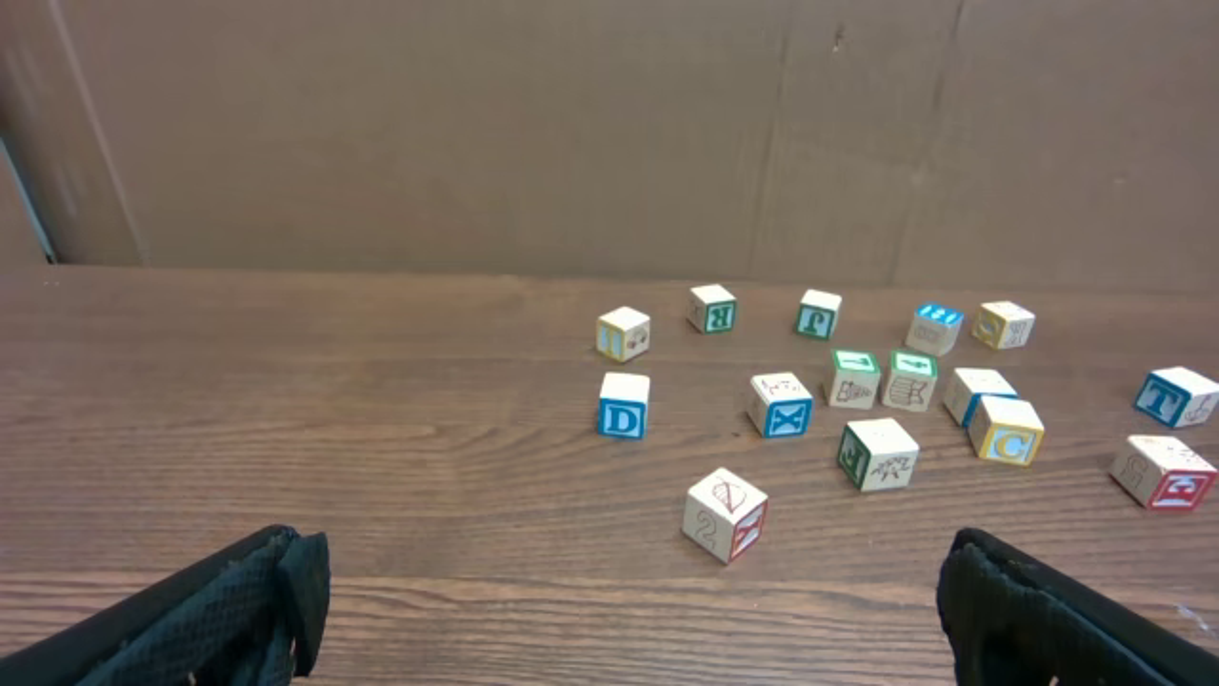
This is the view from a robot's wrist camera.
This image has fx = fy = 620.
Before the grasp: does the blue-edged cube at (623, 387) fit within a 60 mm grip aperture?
Yes.
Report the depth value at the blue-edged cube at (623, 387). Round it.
0.40 m.
